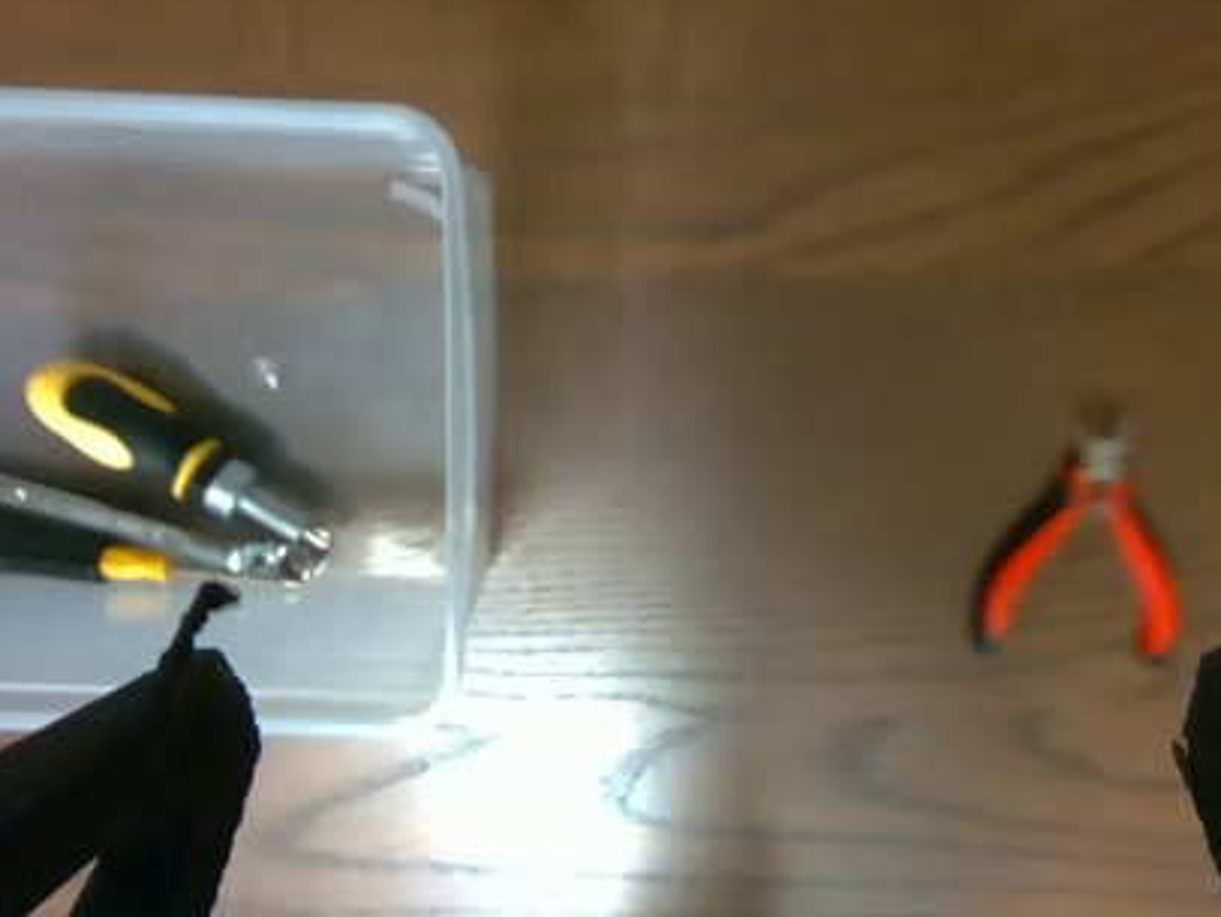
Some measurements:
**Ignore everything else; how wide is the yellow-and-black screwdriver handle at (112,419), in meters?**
about 0.031 meters

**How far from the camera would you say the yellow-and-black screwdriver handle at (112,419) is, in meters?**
about 0.354 meters

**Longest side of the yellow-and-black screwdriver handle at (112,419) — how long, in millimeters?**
about 74 millimeters

